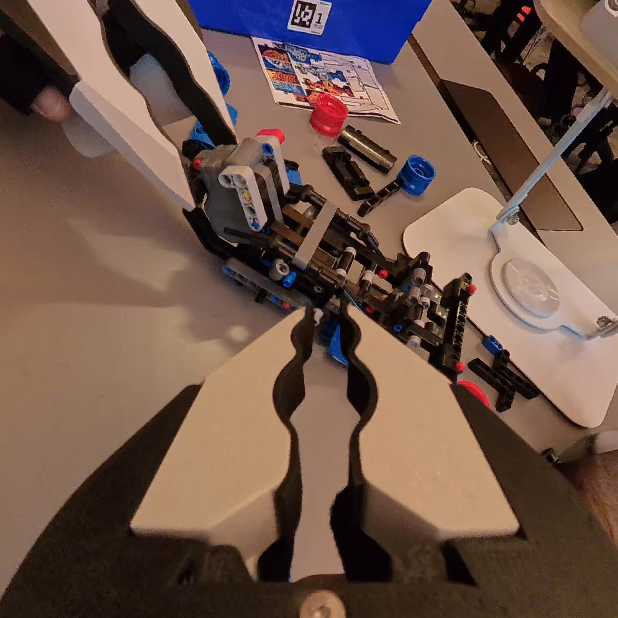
Operator: The spot at pixel <88, 535> is how far from the camera?
Robot: 6.0 cm
Operator: Check: the spot at pixel <15, 246> nearer than 50 cm to camera?
Robot: yes
Operator: How far back from the spot at pixel <45, 72> is the spot at pixel <549, 72> along the optical axis?
Robot: 184.4 cm
Operator: In this picture, how far from the camera is the spot at pixel <291, 446>?
Robot: 7.6 cm
Operator: At what distance from the camera does the spot at pixel <98, 301> appear?
Robot: 22.1 cm
Operator: How far is the spot at pixel <549, 72> from the spot at pixel <259, 218>?
Robot: 247.2 cm
Operator: How much distance separates the camera from the spot at pixel <259, 218>?
Robot: 20.4 cm
